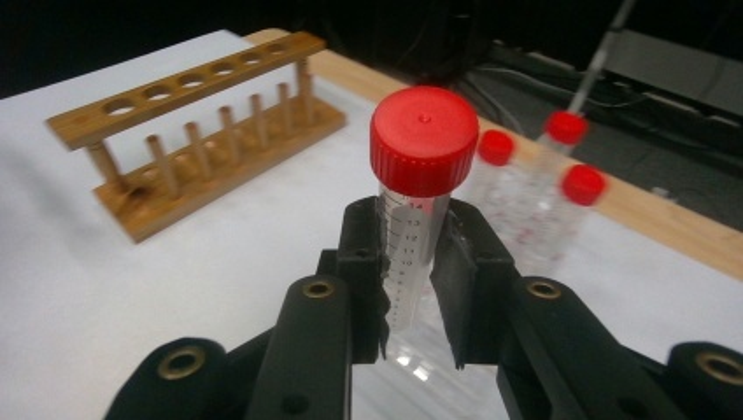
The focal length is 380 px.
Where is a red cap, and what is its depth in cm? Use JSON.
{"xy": [424, 118], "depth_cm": 6.0}
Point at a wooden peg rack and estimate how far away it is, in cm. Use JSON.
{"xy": [151, 196], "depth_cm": 31.6}
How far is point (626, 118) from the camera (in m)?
1.66
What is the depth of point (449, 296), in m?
0.09
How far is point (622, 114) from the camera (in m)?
1.67
